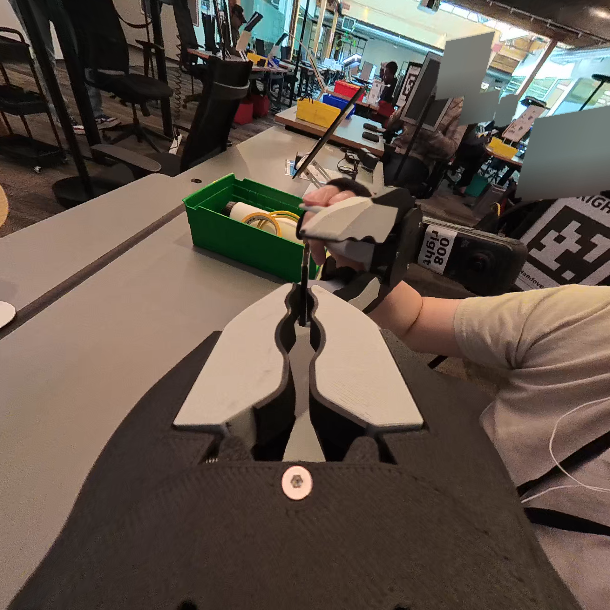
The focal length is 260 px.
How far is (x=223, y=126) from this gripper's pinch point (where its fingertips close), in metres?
1.390

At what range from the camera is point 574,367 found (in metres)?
0.290

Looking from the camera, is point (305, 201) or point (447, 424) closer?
point (447, 424)

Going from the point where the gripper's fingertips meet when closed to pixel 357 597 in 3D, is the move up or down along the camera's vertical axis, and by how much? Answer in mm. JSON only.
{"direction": "down", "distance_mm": 51}

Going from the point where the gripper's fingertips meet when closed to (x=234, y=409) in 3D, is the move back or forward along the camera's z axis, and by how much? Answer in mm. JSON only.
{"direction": "back", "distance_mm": 77}

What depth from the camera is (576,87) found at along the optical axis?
14.988 feet

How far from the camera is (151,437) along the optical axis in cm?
6.0

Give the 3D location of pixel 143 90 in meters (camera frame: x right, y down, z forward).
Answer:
(-1.324, -1.758, 2.093)

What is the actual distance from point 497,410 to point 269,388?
0.448 metres

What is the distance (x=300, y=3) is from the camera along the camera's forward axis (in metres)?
4.852

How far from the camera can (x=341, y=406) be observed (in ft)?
0.223

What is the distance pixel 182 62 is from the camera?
3596mm

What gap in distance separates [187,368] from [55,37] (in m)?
5.362

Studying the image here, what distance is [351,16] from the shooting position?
4.808m

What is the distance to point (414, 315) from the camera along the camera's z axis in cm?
44.5

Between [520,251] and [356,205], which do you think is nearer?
[356,205]

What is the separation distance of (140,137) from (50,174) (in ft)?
3.163

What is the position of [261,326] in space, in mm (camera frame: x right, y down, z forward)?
(-16, 8, 97)

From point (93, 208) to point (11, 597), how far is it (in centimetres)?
62.5

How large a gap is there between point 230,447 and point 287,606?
0.028 m

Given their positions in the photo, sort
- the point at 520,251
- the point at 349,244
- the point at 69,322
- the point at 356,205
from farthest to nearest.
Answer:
the point at 69,322 → the point at 349,244 → the point at 520,251 → the point at 356,205

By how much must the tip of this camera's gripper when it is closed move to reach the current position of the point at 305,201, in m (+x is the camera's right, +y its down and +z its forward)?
(0.001, -0.068, 0.047)

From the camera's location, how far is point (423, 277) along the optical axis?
2103 millimetres

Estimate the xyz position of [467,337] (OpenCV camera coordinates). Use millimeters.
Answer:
(250, 50, 395)

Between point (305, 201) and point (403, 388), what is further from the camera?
point (305, 201)

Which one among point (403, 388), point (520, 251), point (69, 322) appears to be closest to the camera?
point (403, 388)

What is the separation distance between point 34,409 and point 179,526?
384 millimetres
